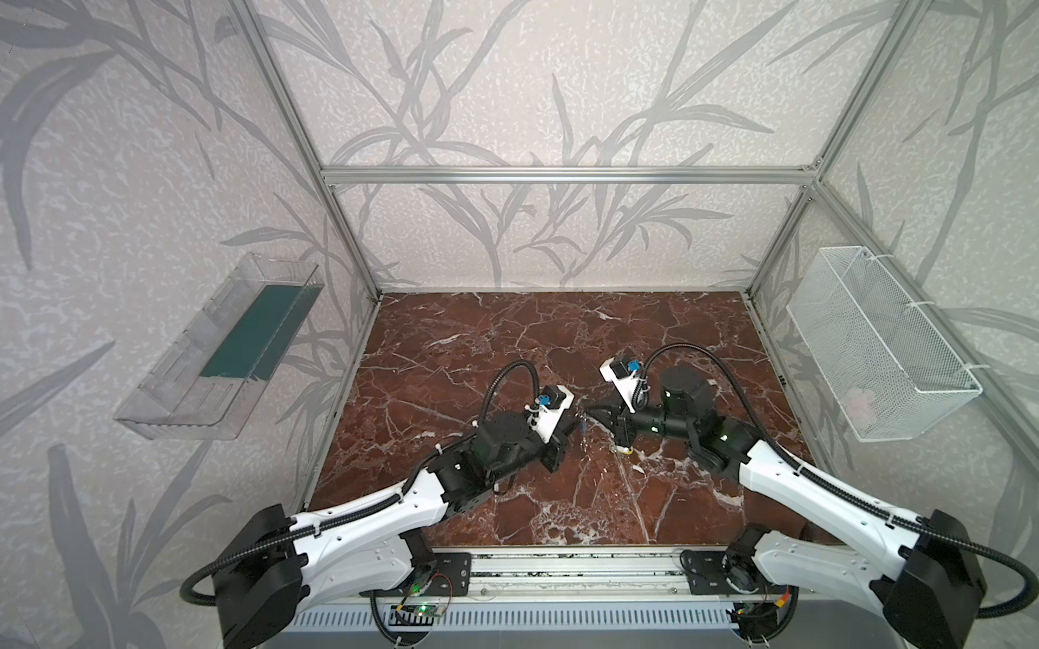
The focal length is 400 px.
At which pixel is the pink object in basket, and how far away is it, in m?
(858, 401), 0.758 m
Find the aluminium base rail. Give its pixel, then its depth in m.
(640, 573), 0.770 m
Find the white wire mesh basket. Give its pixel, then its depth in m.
(890, 384), 0.771 m
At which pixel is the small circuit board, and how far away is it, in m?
(402, 615), 0.737 m
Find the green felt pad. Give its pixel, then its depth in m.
(266, 330), 0.654 m
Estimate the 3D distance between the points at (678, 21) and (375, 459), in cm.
109.2
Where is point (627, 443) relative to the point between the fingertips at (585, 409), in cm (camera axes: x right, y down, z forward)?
6.3, 4.0, -8.3
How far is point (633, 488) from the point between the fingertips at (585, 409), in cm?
26.0
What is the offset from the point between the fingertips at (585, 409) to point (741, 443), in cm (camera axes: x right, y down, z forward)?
20.2, 1.0, -18.2
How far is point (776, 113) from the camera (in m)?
0.881
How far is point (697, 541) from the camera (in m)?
0.801
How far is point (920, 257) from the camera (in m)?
0.733
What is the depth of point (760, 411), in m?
0.985
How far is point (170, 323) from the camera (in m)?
0.606
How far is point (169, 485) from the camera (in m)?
0.605
